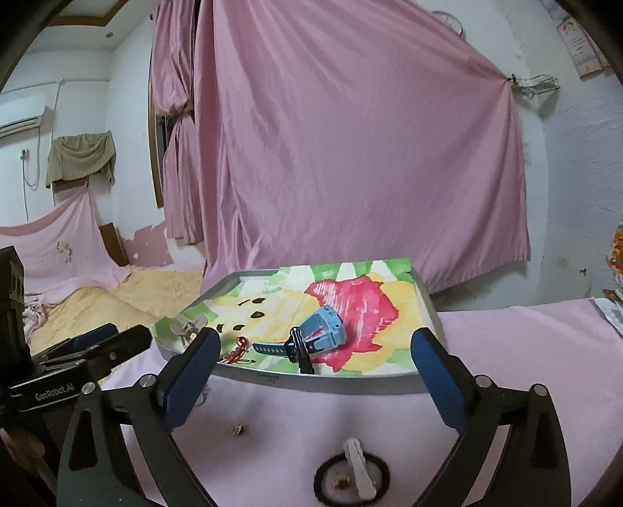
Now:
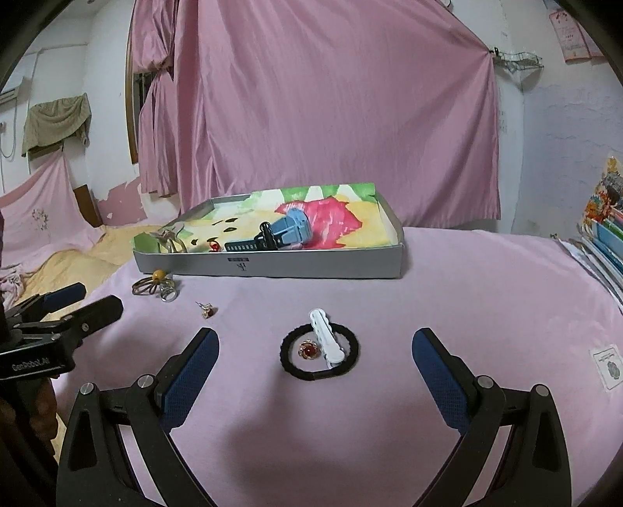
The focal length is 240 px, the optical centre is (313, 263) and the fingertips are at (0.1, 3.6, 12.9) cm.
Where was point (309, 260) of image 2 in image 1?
[344, 384]
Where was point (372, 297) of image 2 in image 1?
[408, 417]
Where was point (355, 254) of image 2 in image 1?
[392, 379]
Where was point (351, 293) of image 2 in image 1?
[386, 412]
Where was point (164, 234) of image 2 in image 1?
[187, 330]
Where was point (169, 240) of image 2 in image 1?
[193, 334]
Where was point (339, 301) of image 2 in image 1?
[374, 424]
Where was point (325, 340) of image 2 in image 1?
[358, 474]
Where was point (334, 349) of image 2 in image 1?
[366, 484]
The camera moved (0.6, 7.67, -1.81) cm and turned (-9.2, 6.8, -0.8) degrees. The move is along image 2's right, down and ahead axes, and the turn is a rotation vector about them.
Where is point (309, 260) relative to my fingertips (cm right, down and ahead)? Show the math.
Match in image 1: (344, 384)
Lens distortion: too large to triangulate
Estimated depth ~ 22.7 cm
Right of the camera = (x - centre x) * depth / focal length = (309 - 313) * 22.7 / 240 = -0.4 cm
Down from the camera = (y - centre y) * depth / focal length = (260 - 263) * 22.7 / 240 = -0.3 cm
From the fingertips = (right, down, depth) - fingertips = (-0.4, -0.3, 22.7) - (0.1, 3.6, 12.9) = (-0.5, -3.9, 9.8) cm
Between the fingers? no
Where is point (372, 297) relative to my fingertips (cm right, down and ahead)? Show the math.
Match in image 1: (408, 417)
Lens distortion: too large to triangulate
Estimated depth ~ 21.1 cm
Right of the camera ~ 5.4 cm
Down from the camera ~ 3.1 cm
From the fingertips = (right, down, depth) - fingertips = (5.4, 3.1, 21.1) - (0.1, 3.6, 12.9) = (5.3, -0.5, 8.2) cm
Between the fingers? no
